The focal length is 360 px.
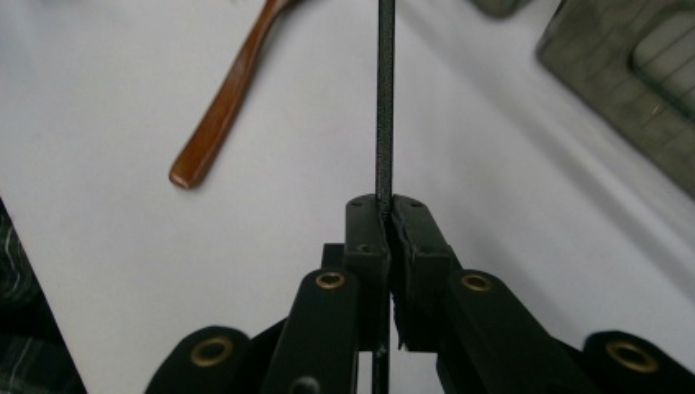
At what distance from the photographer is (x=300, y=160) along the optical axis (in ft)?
0.560

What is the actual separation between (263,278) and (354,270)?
0.314 ft

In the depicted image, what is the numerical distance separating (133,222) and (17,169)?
3.21 inches

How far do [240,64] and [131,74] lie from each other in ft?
0.230

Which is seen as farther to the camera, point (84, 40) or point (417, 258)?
point (84, 40)

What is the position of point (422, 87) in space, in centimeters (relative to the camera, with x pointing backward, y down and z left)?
(-17.1, -5.2, -3.6)

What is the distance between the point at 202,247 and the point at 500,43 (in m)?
0.172

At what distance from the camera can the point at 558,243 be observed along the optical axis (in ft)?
0.473

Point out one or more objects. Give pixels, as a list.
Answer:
- stick (382,99)

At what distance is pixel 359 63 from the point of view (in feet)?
0.587

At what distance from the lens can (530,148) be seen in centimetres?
15.6

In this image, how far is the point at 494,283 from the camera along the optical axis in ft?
0.227

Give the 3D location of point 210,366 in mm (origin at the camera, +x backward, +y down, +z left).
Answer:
(-53, 25, 20)

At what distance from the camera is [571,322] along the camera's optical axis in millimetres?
137

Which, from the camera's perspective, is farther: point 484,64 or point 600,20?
point 484,64

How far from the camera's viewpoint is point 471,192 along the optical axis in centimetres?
15.5

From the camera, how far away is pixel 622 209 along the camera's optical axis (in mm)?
144

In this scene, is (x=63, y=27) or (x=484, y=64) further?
(x=63, y=27)
